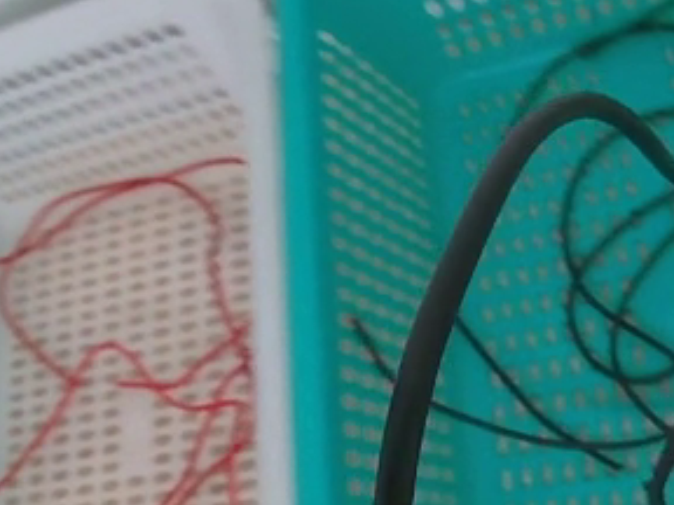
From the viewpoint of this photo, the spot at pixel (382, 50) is 0.433 meters away.
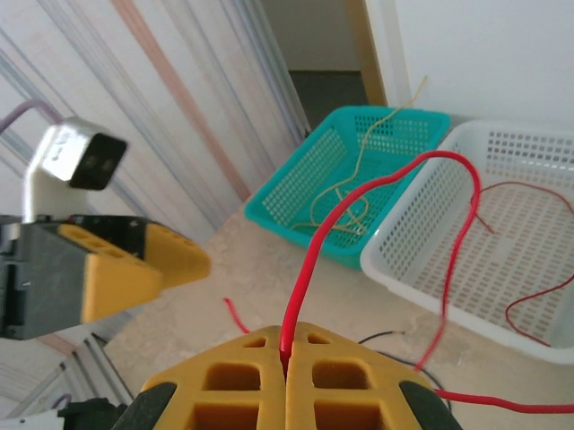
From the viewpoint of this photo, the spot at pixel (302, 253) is 0.682 meters away.
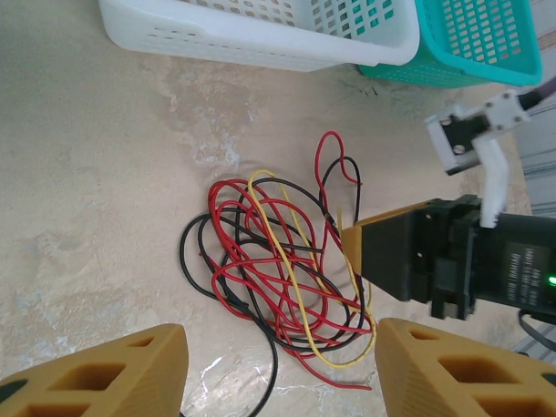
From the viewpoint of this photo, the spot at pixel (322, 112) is 0.370 meters away.
